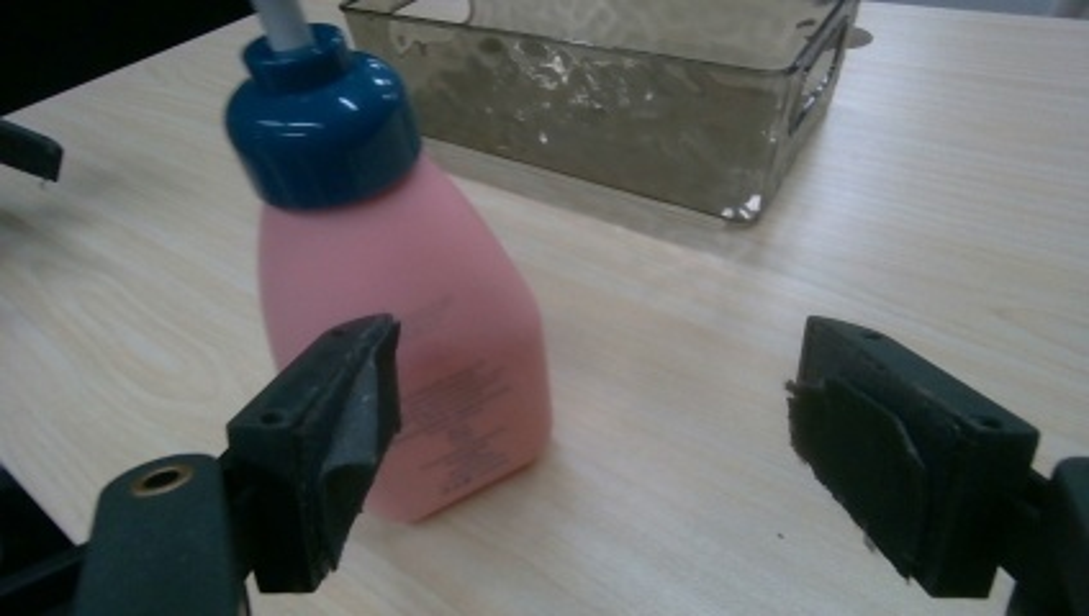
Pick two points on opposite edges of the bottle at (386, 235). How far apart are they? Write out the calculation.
Physical size ~ 5.2 cm
Edges: (262, 312), (457, 192)
Size in the image = sqrt((457 - 262)**2 + (312 - 192)**2) = 229 px
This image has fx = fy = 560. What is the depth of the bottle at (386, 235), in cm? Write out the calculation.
Depth = focal length * physical size / size in the image = 560 * 5.2 / 229 = 12.7 cm
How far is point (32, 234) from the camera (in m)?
0.323
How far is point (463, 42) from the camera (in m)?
0.285
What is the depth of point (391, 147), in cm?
11.4
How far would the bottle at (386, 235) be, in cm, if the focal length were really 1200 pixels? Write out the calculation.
Depth = focal length * physical size / size in the image = 1200 * 5.2 / 229 = 27.2 cm
